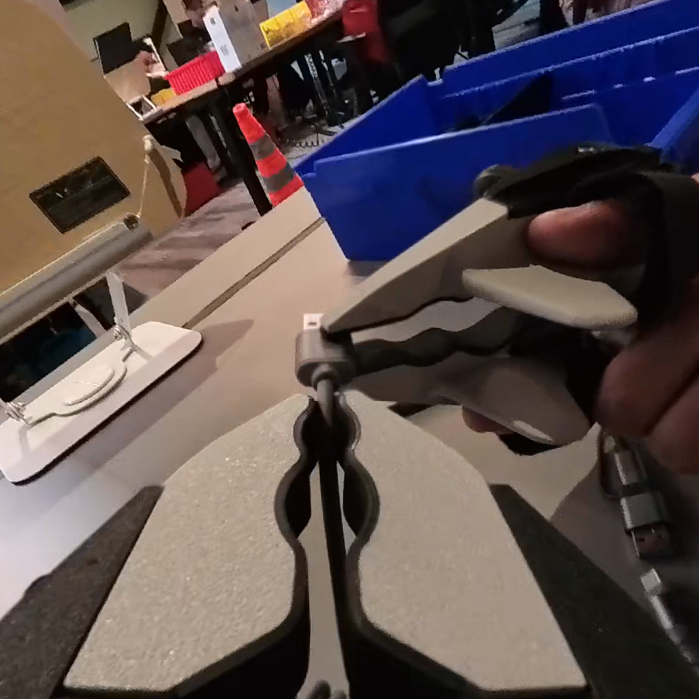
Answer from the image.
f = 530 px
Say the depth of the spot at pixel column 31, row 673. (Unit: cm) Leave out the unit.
5.7
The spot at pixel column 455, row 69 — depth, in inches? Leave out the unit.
23.6
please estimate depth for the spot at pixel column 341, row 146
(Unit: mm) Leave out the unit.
561
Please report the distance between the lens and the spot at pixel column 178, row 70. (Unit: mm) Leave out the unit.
2931
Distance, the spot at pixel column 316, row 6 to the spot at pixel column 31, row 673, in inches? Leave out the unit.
140.7
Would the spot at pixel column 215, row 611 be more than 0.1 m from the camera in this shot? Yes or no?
no
